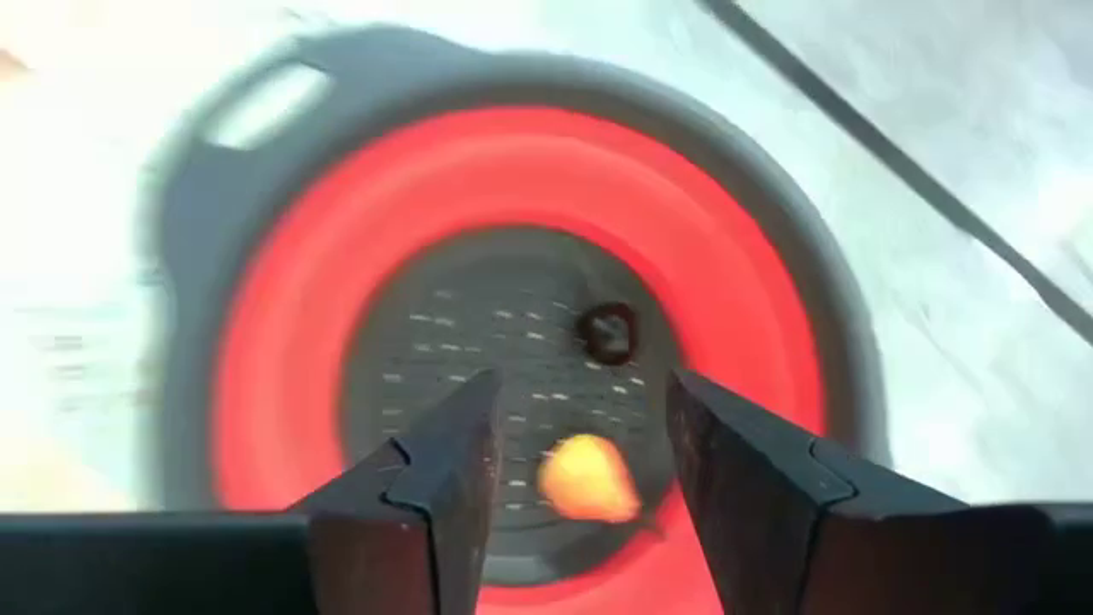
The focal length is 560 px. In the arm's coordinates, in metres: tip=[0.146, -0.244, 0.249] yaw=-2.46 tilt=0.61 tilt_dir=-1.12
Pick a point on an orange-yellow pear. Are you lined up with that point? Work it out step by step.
Orange-yellow pear: at (586, 484)
Going straight down, the gripper lands at: (524, 417)
Offset right in the picture ~ 0.024 m
Offset up in the picture ~ -0.025 m
Picture right, in the arm's axes = (cos(yaw), sin(yaw)) = (cos(-2.46), sin(-2.46)) = (-0.777, -0.630)
Picture up, in the arm's axes = (-sin(yaw), cos(yaw)) = (0.630, -0.777)
Move = offset right * picture right + offset up * picture up = 0.024 * (-0.777, -0.630) + (-0.025) * (0.630, -0.777) = (-0.034, 0.004) m
New position = tip + move = (0.146, -0.244) + (-0.034, 0.004) = (0.112, -0.240) m
Length of the move = sqrt((-0.034)**2 + 0.004**2) = 0.034 m
Lined up (within 0.02 m)? 0.034 >= 0.02, so no
